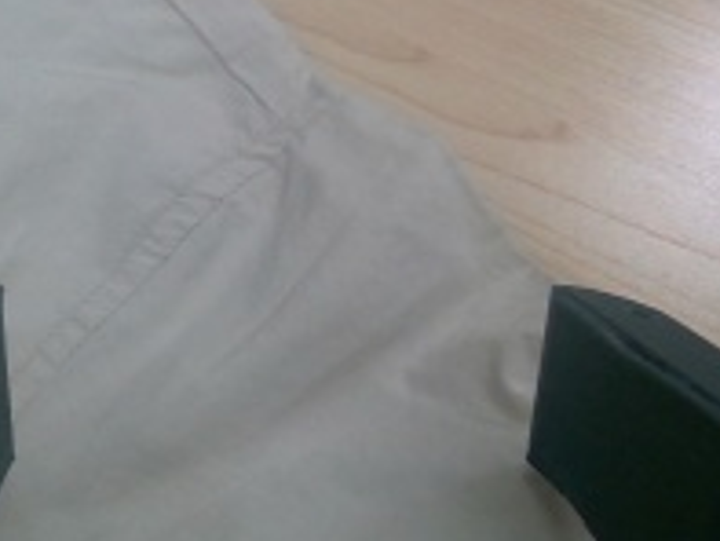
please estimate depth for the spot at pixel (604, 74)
Approximately 18.3 centimeters.
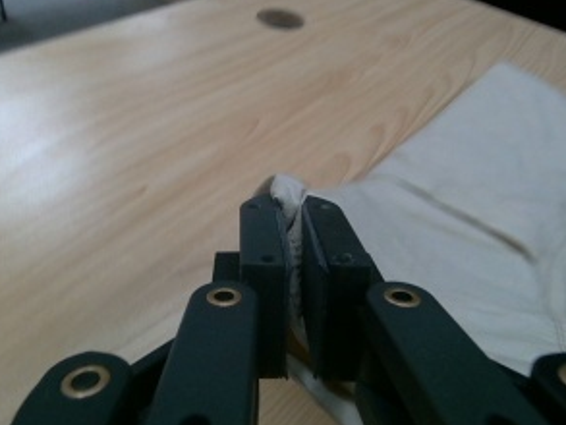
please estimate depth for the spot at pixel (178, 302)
Approximately 18.8 centimeters.
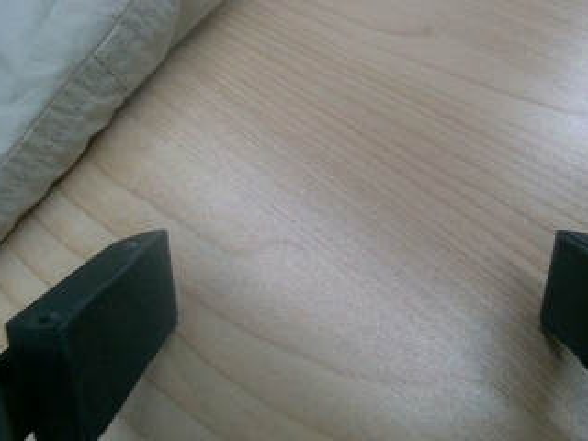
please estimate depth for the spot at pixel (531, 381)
Approximately 8.6 centimeters.
